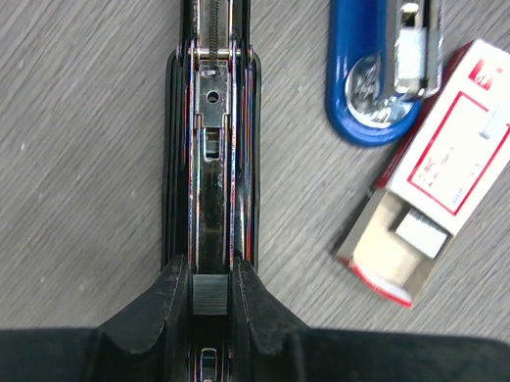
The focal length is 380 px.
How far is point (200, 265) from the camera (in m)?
0.138
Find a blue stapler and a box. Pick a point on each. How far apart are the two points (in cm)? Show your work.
Blue stapler: at (385, 61), depth ≈ 13.3 cm
Box: at (468, 132), depth ≈ 14.9 cm
Gap in the image plane ≈ 4.5 cm
Depth gap = 14.9 - 13.3 = 1.6 cm
Distance = √(gap in the image plane² + depth gap²) = √(4.5² + 1.6²) = 4.8 cm
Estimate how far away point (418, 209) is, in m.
0.150
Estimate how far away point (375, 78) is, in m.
0.147
